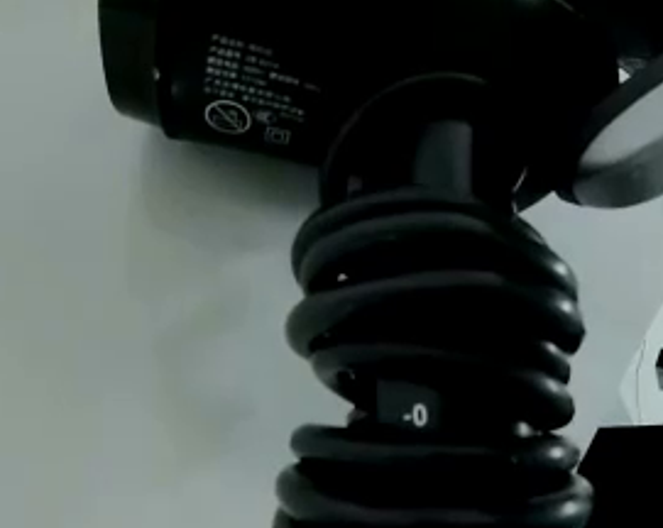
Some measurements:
distance from camera to point (326,262)?
0.087m
how far away is point (214,414) from the camera in this shot
0.130m
How much distance separates the camera from point (649,133)?
0.063m
From this vantage point, how far off is point (285,199)?
0.150m
Looking at this photo, what's the depth of point (656,147)?
0.063m
Taking depth into account, what's the distance between point (656,147) and point (326,262)?
0.081m
If you stretched a string from point (649,133) straight to point (285,199), how long would it be?
0.123m
